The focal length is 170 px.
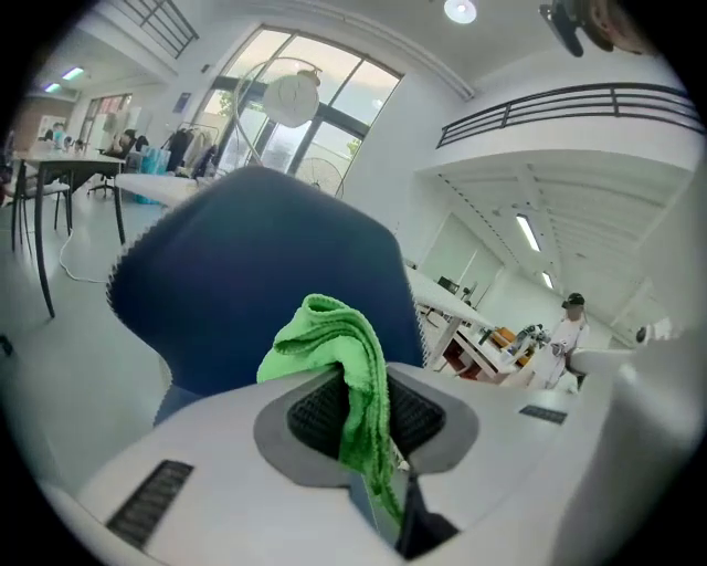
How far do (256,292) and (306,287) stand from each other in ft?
0.194

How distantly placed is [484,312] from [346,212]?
7.111 meters

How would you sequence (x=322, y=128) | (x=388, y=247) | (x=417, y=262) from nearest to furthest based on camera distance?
(x=388, y=247)
(x=322, y=128)
(x=417, y=262)

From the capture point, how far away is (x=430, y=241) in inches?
144.47

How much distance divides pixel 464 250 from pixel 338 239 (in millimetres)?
4999

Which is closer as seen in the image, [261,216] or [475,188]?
[261,216]

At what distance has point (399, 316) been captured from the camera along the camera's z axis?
0.254 meters

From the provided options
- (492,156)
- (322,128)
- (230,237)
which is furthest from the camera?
(322,128)

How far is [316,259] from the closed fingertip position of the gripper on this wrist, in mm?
141

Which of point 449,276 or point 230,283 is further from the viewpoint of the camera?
point 449,276

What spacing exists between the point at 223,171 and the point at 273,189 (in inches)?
152.97

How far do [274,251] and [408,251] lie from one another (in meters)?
3.760

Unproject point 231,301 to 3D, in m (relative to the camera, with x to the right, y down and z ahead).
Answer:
(-0.142, 0.022, 0.163)

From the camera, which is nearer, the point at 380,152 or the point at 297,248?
the point at 297,248

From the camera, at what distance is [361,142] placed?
2718 millimetres

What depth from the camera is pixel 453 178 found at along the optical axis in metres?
2.815

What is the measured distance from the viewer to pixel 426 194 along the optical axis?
3210 mm

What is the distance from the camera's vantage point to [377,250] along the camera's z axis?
25.2 cm

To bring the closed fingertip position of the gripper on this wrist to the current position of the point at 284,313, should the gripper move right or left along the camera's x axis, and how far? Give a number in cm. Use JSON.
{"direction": "left", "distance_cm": 9.2}

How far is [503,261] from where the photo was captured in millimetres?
4545

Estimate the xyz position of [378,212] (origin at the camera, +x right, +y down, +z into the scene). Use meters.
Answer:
(0.442, -1.398, 3.210)

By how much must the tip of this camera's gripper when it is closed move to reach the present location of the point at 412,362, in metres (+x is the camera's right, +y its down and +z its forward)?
(0.082, 0.075, 0.136)

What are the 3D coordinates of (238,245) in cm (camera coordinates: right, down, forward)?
(-13.7, -4.2, 16.7)

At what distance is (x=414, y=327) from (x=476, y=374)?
1747mm

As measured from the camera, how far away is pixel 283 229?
0.625ft

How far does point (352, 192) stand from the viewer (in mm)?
2983

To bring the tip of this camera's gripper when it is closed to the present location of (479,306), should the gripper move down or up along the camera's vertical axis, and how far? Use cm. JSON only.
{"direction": "down", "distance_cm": 88.3}
